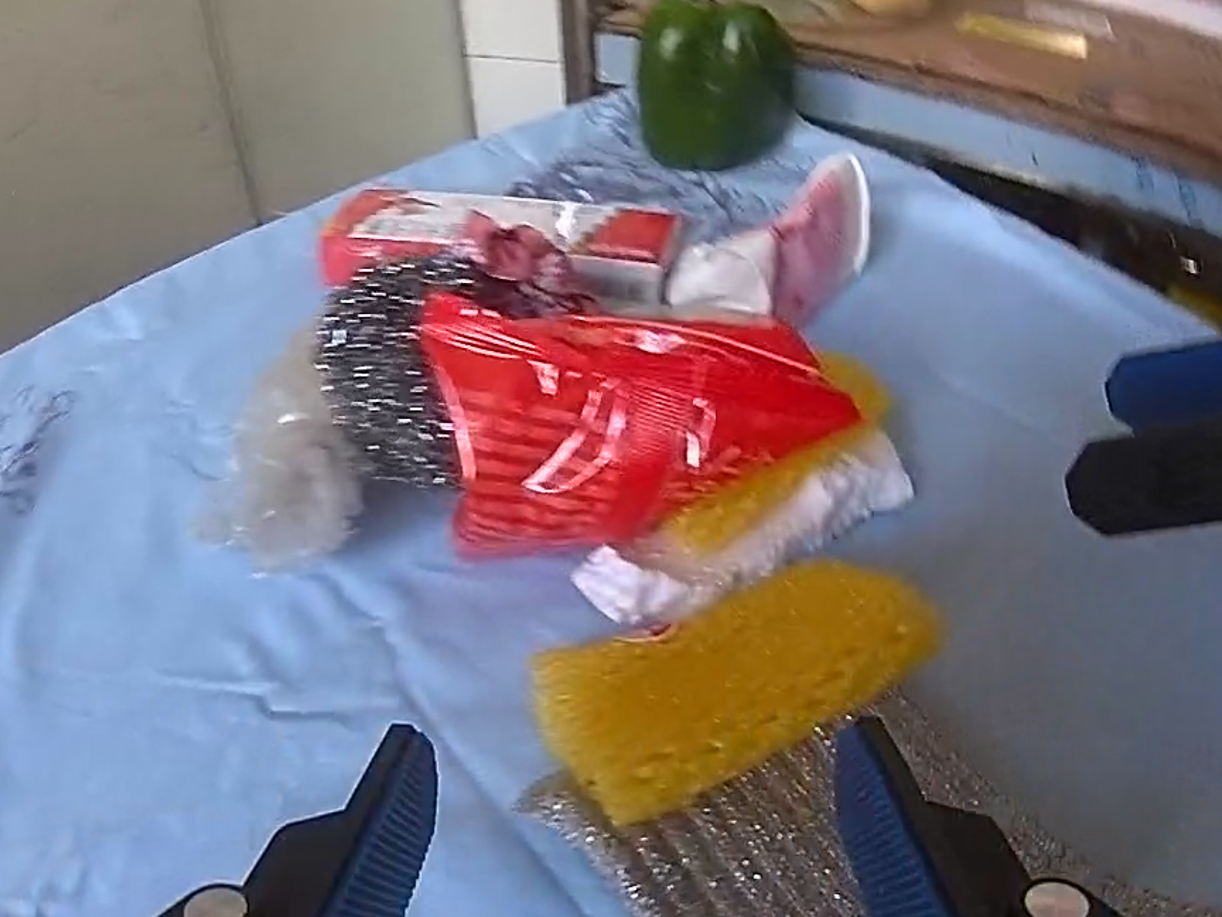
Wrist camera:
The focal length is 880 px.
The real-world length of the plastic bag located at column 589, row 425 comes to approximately 89 millimetres.
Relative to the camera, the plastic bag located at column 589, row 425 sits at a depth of 184 millimetres.
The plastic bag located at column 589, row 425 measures 48 millimetres across.
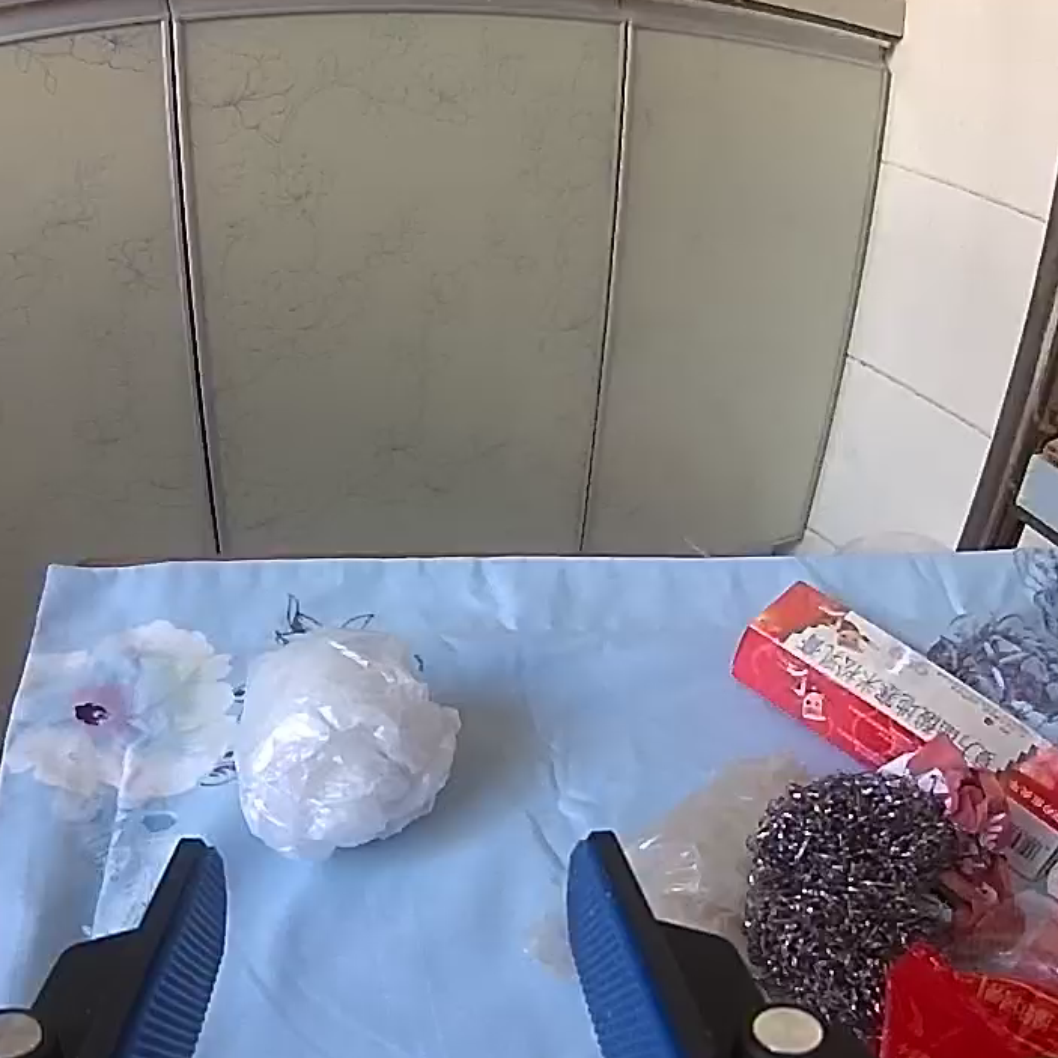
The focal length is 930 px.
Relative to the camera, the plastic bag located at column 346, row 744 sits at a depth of 241 millimetres.
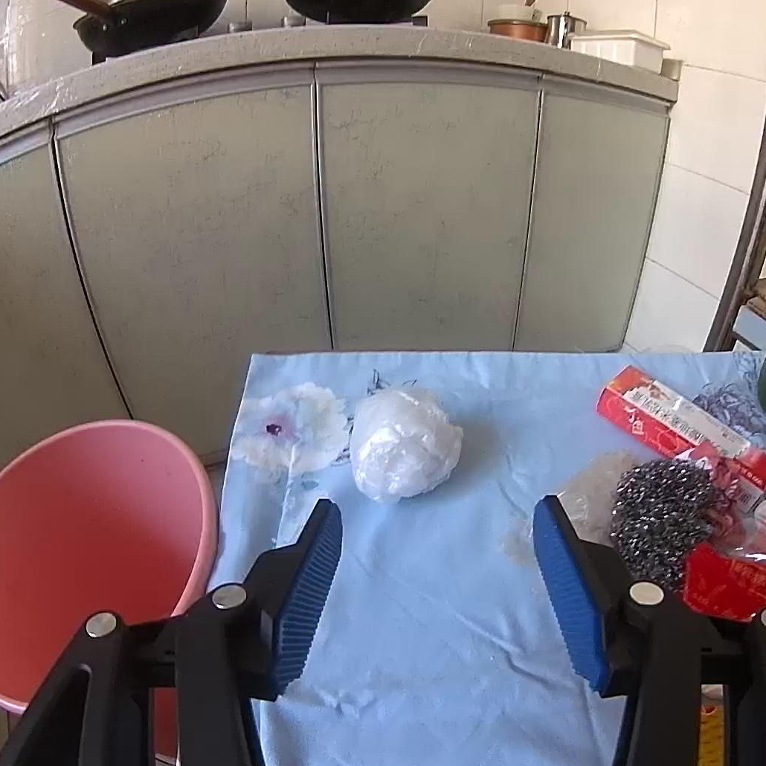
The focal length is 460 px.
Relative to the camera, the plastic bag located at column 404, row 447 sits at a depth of 233 millimetres.
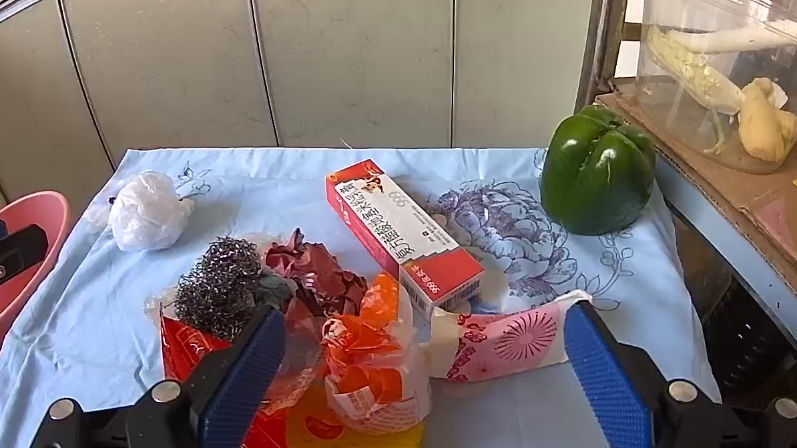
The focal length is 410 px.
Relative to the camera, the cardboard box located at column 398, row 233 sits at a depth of 266 millimetres.
